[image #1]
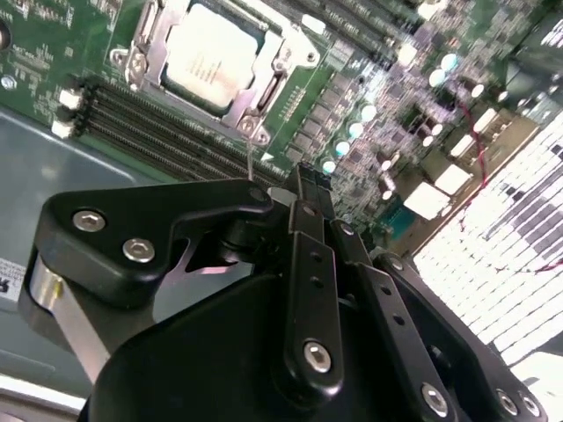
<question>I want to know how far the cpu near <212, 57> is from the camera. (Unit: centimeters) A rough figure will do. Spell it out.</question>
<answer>Nineteen centimetres</answer>
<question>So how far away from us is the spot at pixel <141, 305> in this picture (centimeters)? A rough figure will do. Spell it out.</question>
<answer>Seven centimetres</answer>
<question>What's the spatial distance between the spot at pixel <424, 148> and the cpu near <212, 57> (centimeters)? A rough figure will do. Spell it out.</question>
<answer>Fourteen centimetres</answer>
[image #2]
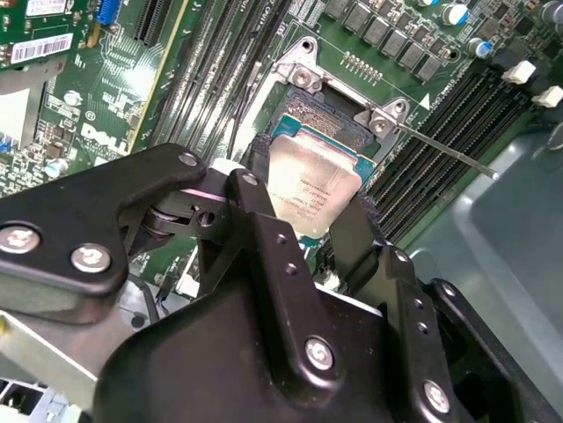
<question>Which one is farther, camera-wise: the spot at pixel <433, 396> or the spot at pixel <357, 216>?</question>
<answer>The spot at pixel <357, 216></answer>
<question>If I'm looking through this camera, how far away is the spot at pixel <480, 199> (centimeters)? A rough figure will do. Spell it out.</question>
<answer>Nineteen centimetres</answer>
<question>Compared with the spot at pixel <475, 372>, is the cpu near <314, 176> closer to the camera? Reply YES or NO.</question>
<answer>NO</answer>
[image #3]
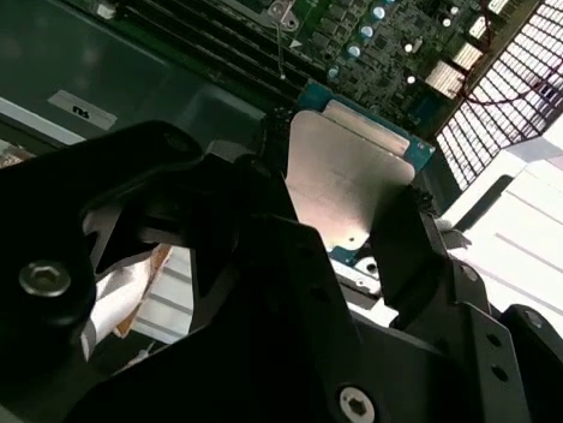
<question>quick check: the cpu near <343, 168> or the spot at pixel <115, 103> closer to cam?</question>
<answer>The cpu near <343, 168></answer>
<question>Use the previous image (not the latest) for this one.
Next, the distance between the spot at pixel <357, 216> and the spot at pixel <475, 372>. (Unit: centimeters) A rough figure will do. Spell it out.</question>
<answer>Seven centimetres</answer>
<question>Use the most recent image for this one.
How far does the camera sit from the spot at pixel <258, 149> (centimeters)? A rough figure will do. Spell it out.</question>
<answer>Thirteen centimetres</answer>
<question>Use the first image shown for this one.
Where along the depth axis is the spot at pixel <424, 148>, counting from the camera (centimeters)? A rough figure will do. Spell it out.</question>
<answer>Twenty-two centimetres</answer>
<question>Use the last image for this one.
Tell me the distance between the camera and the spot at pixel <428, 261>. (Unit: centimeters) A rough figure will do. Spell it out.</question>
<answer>Thirteen centimetres</answer>
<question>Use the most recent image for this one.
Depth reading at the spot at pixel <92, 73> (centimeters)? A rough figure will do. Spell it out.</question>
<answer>Twenty-seven centimetres</answer>
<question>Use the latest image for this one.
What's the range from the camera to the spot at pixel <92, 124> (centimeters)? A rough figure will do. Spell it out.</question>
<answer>Twenty-three centimetres</answer>
